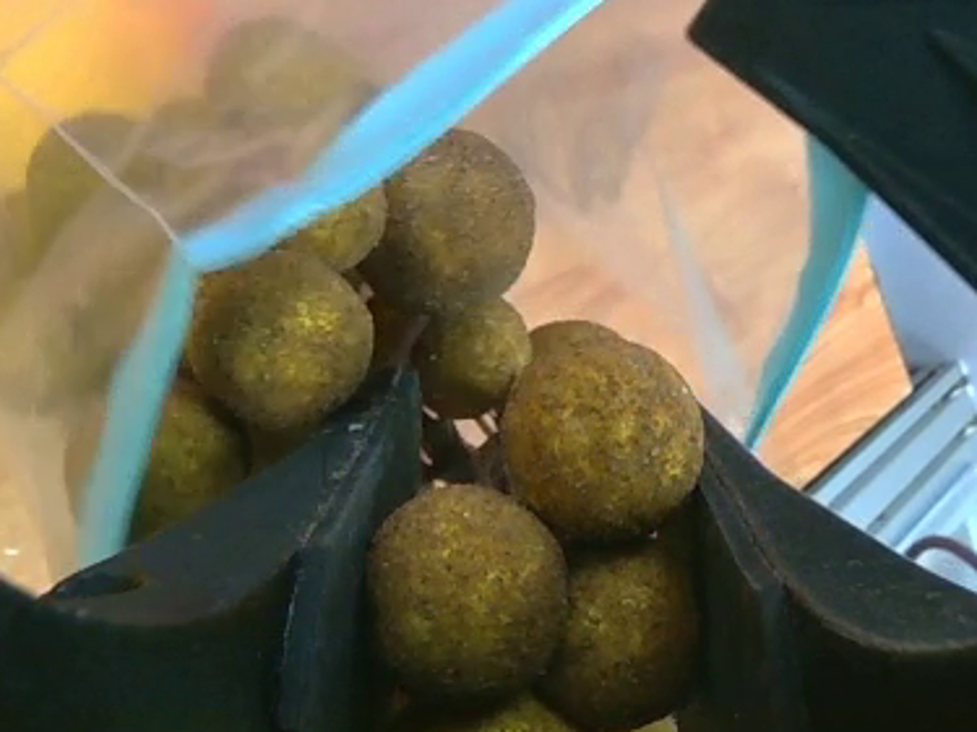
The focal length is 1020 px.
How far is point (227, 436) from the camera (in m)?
0.12
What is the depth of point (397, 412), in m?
0.13
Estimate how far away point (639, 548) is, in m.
0.11
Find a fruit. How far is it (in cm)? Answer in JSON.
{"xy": [465, 571], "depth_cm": 9.5}
